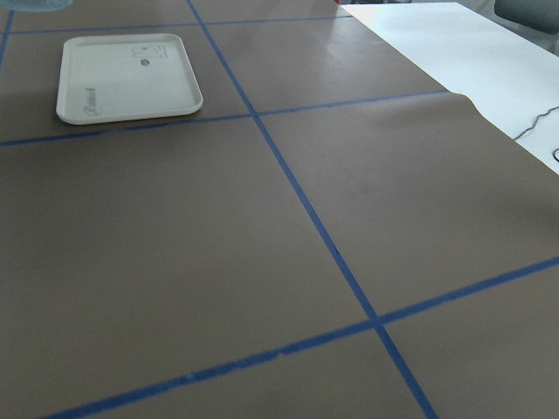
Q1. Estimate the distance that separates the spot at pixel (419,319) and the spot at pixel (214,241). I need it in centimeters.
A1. 23.6 cm

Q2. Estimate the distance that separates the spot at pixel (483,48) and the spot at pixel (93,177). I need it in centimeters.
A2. 121.6 cm

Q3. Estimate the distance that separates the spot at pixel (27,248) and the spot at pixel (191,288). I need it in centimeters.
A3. 18.7 cm

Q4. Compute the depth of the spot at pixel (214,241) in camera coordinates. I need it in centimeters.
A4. 46.3 cm

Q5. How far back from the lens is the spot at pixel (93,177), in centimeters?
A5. 52.6 cm

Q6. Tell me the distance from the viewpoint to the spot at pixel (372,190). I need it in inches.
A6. 21.7 in

